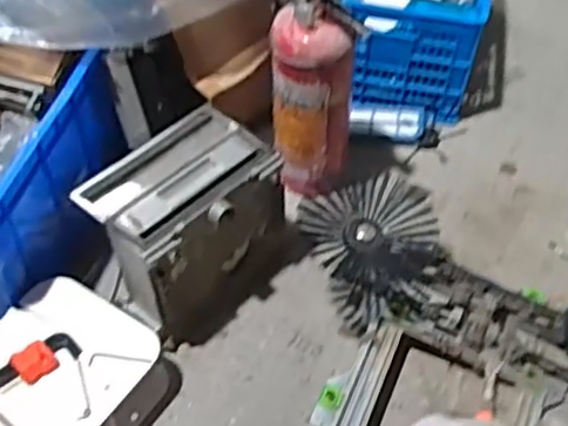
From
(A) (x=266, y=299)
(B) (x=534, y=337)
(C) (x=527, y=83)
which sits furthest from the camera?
(C) (x=527, y=83)

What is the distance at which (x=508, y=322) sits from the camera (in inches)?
46.17

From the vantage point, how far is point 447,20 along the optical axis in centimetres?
142.7

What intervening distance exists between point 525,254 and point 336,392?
484 millimetres

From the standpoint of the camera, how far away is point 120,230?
1121 mm

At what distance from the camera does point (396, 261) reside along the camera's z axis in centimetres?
118.9

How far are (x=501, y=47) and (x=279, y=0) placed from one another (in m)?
0.696

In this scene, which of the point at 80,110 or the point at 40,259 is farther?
the point at 40,259

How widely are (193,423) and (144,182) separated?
14.90 inches

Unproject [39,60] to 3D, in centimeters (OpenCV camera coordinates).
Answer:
(-39.6, -24.7, 128.1)

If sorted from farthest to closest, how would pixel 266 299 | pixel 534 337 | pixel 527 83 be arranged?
pixel 527 83, pixel 266 299, pixel 534 337

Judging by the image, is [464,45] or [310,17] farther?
[464,45]

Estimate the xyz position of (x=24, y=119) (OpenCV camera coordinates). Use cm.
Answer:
(-41.4, -14.9, 126.0)

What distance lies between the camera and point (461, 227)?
4.618ft

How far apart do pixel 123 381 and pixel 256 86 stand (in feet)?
1.802

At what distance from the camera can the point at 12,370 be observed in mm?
1107

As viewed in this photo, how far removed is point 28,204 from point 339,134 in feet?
1.756

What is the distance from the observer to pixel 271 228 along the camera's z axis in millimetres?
1295

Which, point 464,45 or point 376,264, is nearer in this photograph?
point 376,264

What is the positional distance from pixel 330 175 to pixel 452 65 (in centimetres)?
32.6

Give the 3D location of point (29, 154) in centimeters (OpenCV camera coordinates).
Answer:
(-36.5, -8.3, 113.3)

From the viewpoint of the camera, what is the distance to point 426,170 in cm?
149.5

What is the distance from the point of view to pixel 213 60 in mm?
1300
